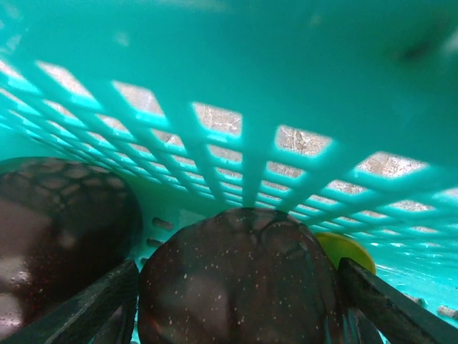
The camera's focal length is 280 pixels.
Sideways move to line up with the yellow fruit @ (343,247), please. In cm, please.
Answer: 3.9 cm right
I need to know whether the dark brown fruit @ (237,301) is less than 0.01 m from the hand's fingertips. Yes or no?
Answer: no
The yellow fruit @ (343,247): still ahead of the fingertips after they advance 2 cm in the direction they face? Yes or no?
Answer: no
